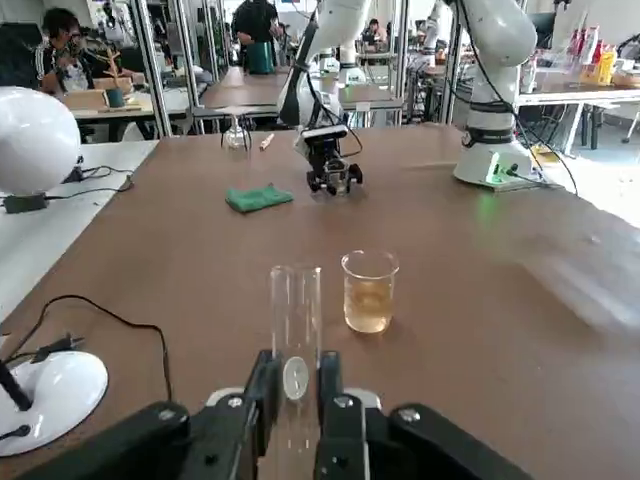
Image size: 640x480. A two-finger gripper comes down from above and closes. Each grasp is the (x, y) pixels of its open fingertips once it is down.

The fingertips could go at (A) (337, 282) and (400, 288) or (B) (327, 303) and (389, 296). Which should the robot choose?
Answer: A

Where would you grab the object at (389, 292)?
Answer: [[336, 276], [401, 280]]

